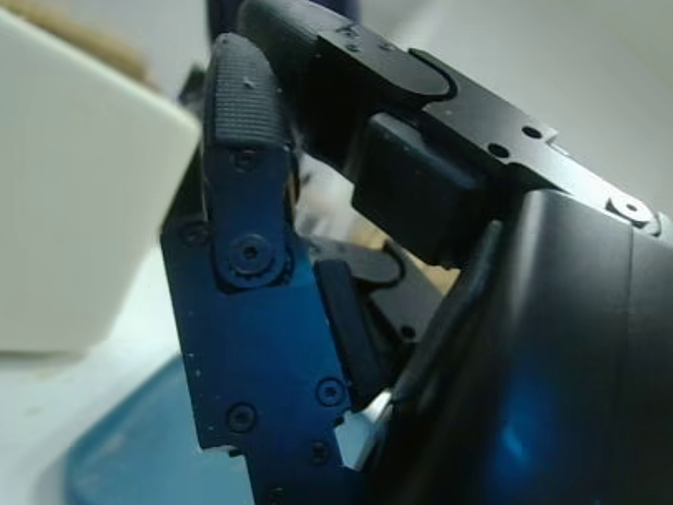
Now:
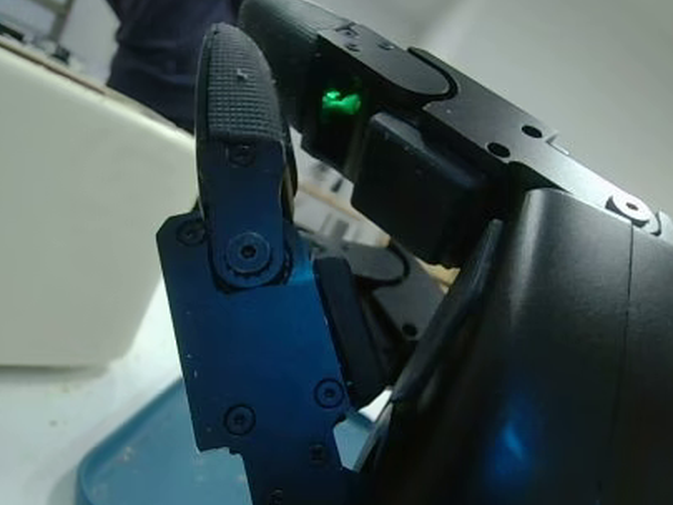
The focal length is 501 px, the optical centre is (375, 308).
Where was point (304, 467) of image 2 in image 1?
on the gripper
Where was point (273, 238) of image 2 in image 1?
on the gripper
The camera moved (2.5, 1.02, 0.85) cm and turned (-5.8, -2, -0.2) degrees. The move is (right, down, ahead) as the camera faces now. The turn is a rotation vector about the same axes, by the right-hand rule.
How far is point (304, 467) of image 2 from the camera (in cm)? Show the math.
Match in image 1: it moves with the camera, so can't triangulate
Depth ≈ 7.4 cm
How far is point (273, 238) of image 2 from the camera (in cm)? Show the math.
Match in image 1: it moves with the camera, so can't triangulate
Depth ≈ 7.6 cm
